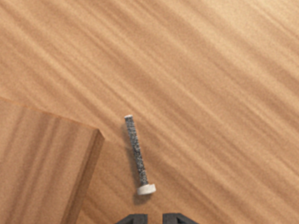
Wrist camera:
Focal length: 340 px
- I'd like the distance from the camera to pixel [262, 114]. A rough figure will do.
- about 5 inches
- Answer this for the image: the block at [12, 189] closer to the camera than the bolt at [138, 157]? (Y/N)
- Y
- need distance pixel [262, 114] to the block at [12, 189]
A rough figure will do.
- about 3 inches
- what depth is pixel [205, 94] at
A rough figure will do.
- about 5 inches
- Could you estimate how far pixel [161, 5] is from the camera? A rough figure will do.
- about 5 inches
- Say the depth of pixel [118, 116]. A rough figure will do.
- about 5 inches
